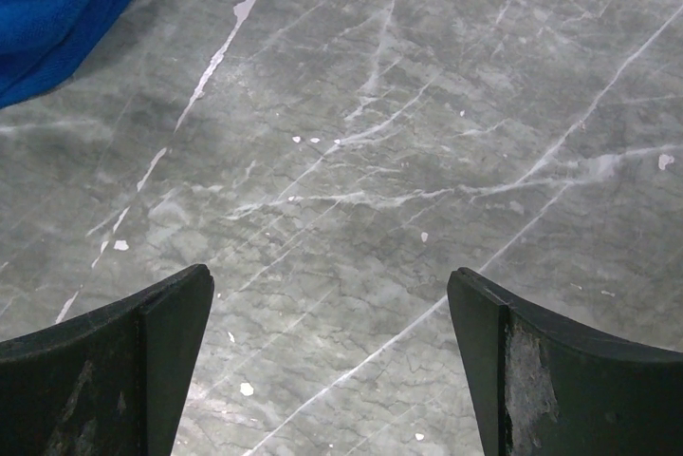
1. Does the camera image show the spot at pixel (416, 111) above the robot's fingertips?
Yes.
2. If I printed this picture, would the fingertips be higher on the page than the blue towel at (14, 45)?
No.
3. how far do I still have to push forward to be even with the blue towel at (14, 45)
About 0.148 meters.
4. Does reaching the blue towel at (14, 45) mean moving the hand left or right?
Left, that's it.
